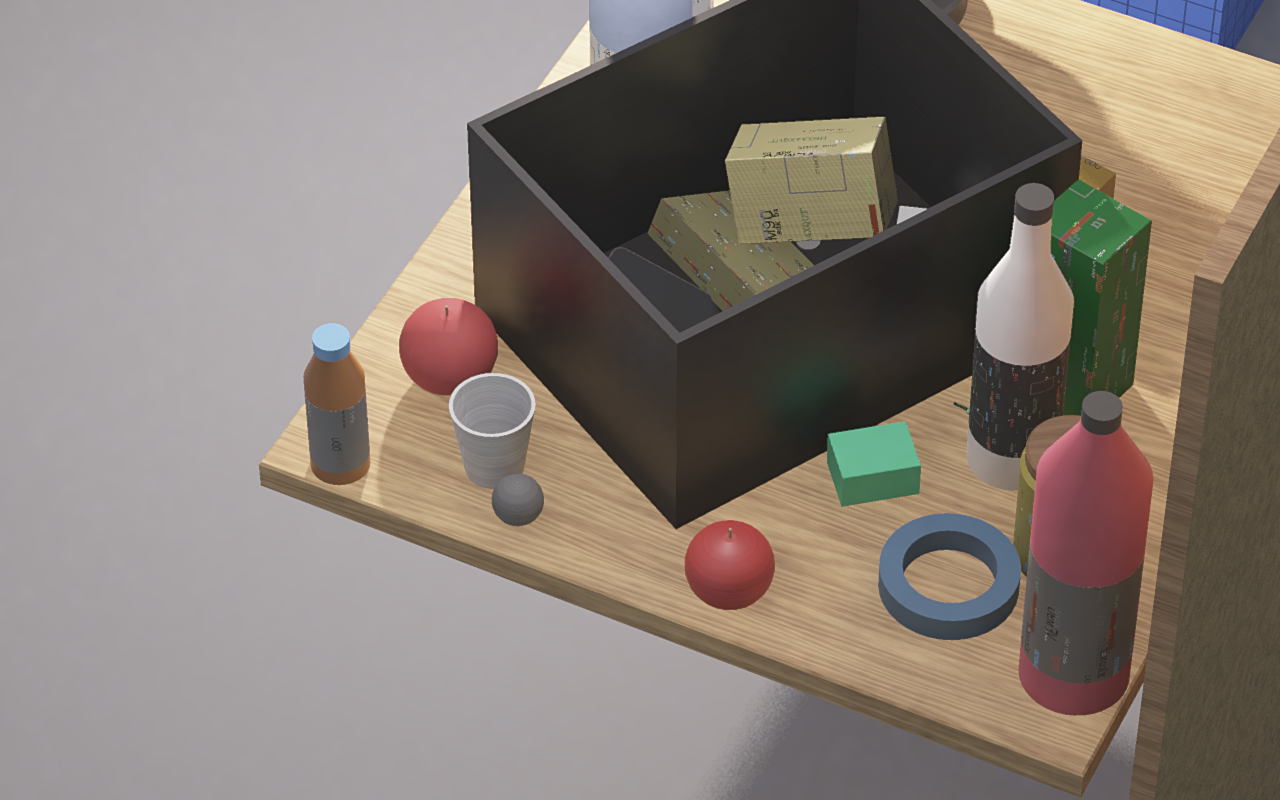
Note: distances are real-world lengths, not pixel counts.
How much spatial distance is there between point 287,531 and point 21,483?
0.929ft

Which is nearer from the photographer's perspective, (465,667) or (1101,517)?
(1101,517)

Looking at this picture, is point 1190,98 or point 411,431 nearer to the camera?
point 411,431

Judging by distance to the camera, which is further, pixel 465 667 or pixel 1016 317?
pixel 465 667

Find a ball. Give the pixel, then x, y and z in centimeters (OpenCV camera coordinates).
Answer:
[517,500], at (-9.9, 8.1, 366.4)

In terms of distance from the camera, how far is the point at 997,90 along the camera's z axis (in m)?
3.75

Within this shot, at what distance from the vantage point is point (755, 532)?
3610mm

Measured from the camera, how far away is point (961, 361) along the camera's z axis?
3.78 meters

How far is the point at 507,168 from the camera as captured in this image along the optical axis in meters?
3.67

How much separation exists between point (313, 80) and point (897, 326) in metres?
1.50

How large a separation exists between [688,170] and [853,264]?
334 millimetres

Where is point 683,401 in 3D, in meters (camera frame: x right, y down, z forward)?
(0.034, 0.001, 3.584)

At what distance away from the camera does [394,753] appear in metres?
4.41

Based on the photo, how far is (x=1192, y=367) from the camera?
3.13 meters

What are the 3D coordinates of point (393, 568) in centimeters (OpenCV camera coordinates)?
(-24.8, 16.9, 456.8)

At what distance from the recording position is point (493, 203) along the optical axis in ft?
12.22

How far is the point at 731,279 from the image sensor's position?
3.79 metres

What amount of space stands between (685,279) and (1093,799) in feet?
2.61

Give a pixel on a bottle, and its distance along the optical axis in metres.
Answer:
[336,408], 3.657 metres
